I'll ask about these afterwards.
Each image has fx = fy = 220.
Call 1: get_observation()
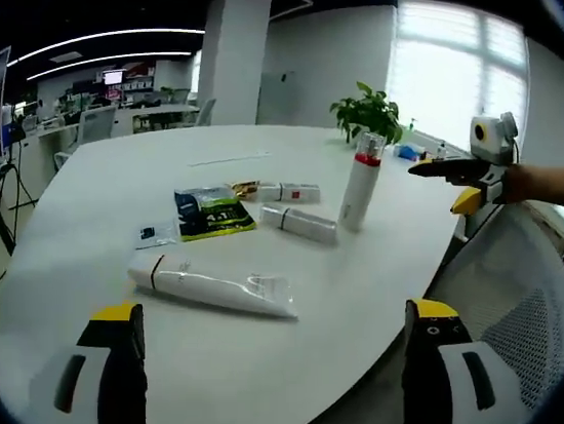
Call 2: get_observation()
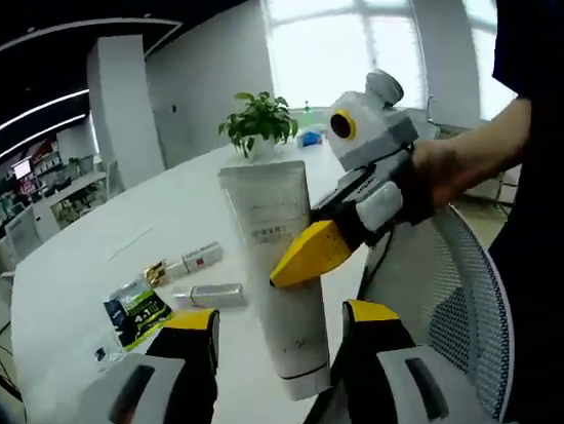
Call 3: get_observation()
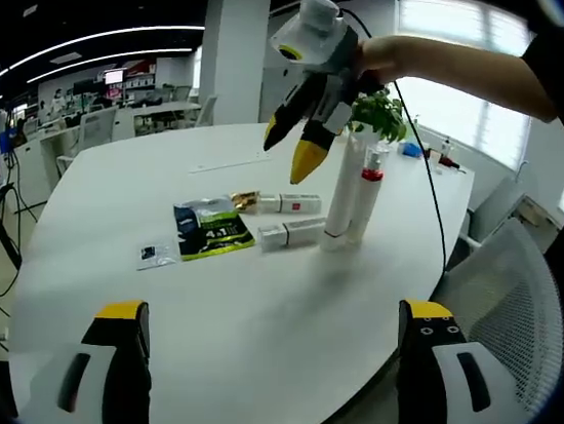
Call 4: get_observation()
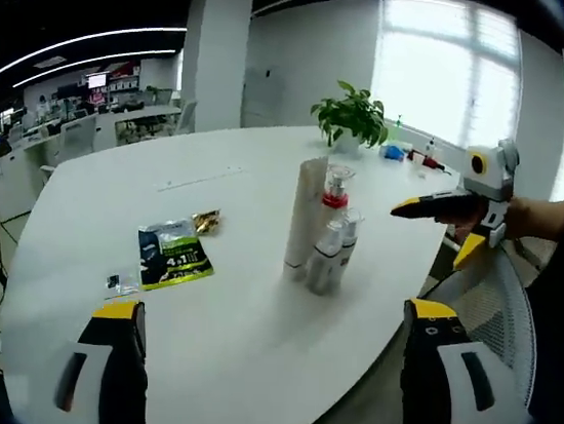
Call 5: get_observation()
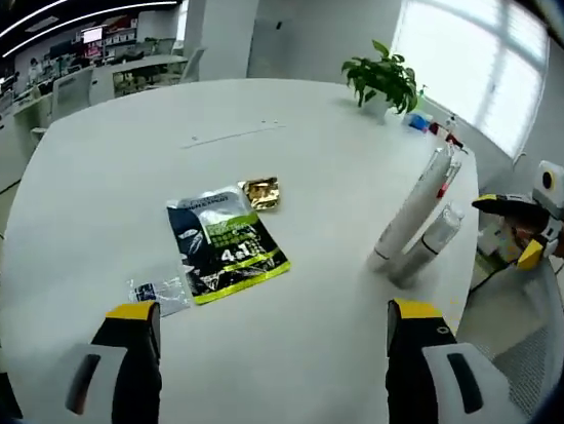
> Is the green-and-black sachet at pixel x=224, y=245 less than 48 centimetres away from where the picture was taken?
Yes
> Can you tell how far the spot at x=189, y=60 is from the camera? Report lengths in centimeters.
Approximately 128.6 centimetres
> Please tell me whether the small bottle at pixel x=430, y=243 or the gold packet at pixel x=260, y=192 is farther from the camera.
The gold packet
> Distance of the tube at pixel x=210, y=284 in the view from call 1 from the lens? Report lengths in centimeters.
Approximately 20.4 centimetres
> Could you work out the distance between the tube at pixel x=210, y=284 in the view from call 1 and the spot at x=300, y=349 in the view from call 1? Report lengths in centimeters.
Approximately 11.1 centimetres
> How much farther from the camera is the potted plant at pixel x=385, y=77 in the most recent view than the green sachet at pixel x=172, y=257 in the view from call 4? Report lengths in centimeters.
37.9 centimetres
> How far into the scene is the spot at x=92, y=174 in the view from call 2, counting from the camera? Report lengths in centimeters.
Approximately 217.7 centimetres
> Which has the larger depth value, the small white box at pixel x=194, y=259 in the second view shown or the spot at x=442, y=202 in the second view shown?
The small white box at pixel x=194, y=259 in the second view shown
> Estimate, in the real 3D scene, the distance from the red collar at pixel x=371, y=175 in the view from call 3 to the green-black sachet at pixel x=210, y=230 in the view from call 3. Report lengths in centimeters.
Approximately 27.0 centimetres
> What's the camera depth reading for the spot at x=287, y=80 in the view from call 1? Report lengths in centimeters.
Approximately 327.6 centimetres
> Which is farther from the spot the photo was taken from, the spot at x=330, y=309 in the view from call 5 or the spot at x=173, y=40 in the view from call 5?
The spot at x=173, y=40 in the view from call 5
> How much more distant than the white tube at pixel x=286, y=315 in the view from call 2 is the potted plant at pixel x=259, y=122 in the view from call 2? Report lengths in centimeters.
Approximately 82.7 centimetres
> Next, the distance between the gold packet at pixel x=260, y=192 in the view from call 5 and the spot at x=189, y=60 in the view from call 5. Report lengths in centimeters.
Approximately 166.0 centimetres
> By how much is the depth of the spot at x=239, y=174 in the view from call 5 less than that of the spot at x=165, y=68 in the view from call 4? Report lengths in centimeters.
382.6 centimetres
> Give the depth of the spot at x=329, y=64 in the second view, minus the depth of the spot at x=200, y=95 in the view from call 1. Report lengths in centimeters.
-93.4 centimetres
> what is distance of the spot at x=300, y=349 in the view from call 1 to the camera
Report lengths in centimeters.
Approximately 17.8 centimetres
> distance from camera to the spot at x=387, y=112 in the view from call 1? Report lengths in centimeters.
Approximately 91.0 centimetres
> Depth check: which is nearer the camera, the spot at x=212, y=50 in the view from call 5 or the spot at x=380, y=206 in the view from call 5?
The spot at x=380, y=206 in the view from call 5
